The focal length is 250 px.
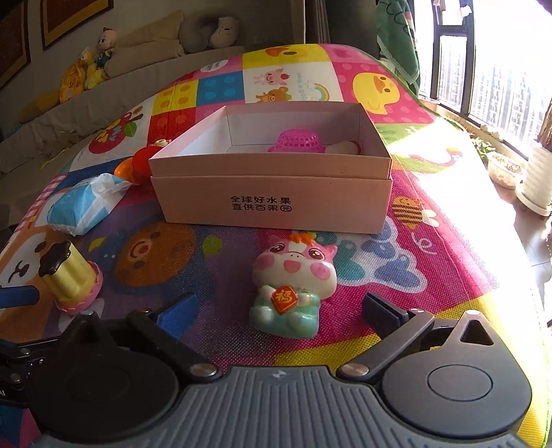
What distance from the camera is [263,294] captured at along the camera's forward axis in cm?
13.0

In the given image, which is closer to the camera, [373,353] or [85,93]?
[373,353]

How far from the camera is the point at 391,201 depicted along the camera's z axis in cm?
23.7

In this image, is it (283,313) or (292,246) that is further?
(292,246)

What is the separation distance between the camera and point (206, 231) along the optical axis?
0.727ft

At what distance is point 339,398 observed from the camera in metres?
0.046

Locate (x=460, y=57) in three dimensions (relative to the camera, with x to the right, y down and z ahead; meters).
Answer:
(1.887, -1.829, 1.683)

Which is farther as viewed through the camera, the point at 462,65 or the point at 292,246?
the point at 462,65

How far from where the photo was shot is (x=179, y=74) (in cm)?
99.2

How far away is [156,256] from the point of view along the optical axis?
202mm

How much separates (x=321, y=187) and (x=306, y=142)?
0.445 feet

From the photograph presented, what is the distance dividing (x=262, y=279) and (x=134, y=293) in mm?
109

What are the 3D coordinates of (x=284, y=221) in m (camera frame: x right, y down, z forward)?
(0.004, -0.009, 0.209)

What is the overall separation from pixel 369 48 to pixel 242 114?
46.74 inches

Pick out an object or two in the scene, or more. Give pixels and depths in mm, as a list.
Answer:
- pink cardboard box (276, 203): 199 mm
- glossy ceramic pig figurine (293, 289): 129 mm

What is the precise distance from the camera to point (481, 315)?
72mm

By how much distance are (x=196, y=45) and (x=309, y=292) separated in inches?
52.28

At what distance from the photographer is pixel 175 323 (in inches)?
3.93
